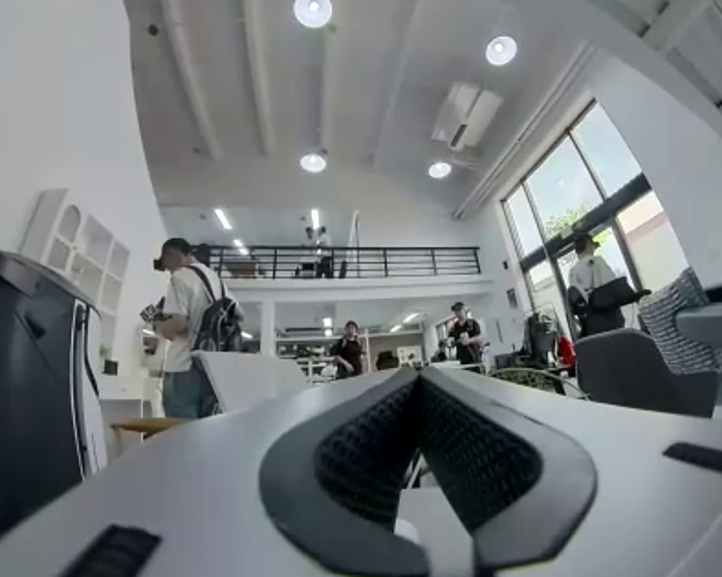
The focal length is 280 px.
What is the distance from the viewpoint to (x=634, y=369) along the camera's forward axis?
509 mm

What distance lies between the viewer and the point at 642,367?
48.4 cm

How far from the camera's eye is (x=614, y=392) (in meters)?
0.598

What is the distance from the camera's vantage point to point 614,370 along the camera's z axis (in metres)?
0.577

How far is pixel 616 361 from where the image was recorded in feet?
1.847
